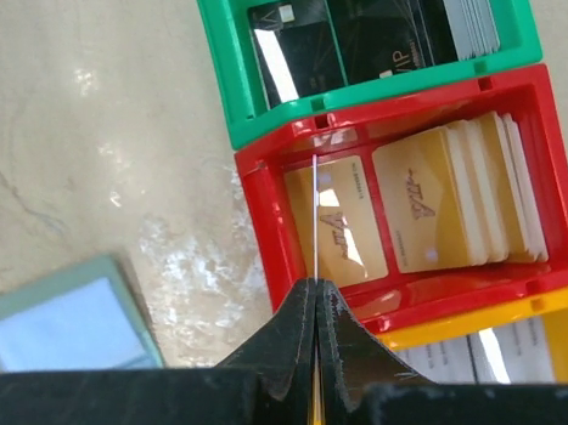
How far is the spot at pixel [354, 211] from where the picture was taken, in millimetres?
Approximately 325 millimetres.

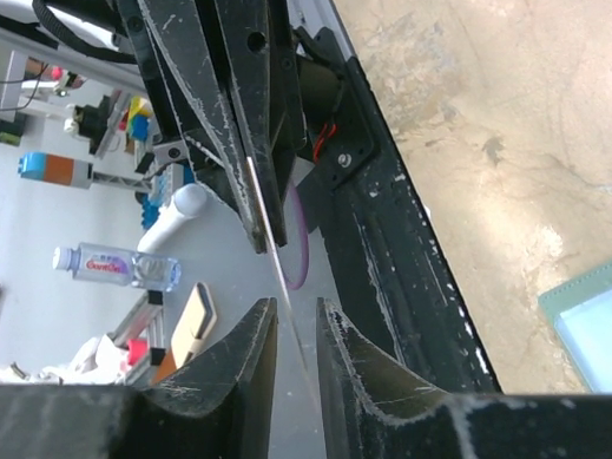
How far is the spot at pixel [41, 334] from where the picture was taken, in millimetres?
Approximately 2276 millimetres.

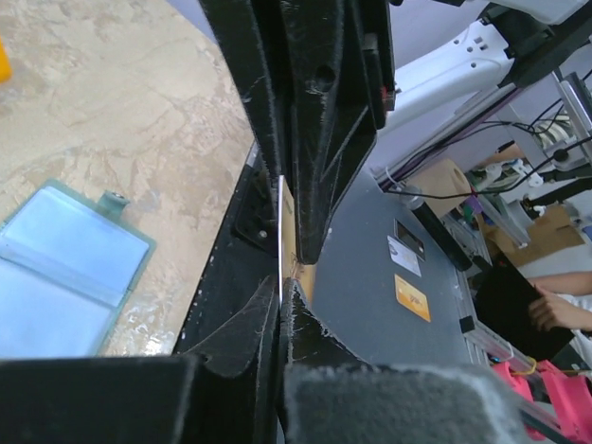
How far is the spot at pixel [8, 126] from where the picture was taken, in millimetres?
Approximately 316 millimetres.

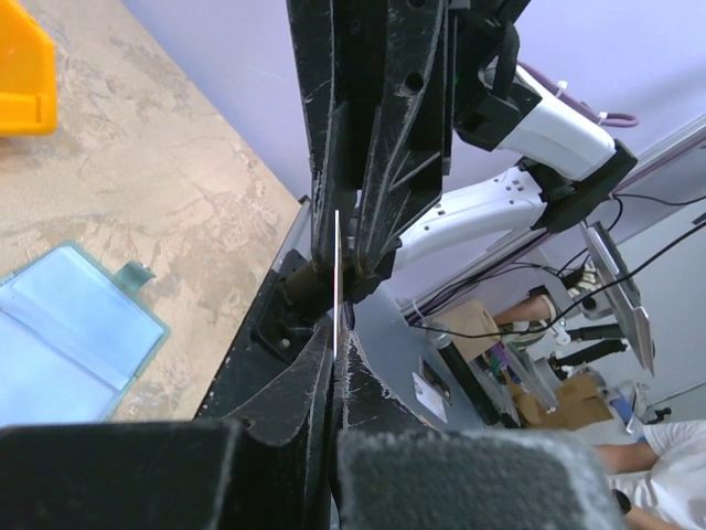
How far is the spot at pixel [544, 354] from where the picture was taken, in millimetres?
Approximately 1528 millimetres.

